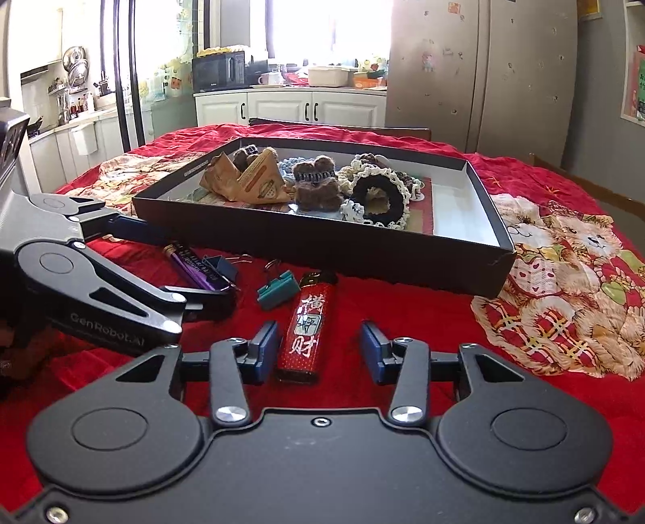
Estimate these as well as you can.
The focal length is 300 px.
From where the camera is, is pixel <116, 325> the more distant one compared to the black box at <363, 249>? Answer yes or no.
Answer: No
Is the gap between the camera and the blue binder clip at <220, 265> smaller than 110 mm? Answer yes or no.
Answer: No
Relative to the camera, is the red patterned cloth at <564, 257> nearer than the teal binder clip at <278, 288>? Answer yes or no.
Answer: No
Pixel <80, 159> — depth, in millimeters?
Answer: 2256 mm
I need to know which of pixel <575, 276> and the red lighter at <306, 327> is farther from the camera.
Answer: Pixel <575, 276>
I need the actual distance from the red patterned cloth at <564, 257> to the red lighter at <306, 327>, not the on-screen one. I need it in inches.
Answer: 10.6 in
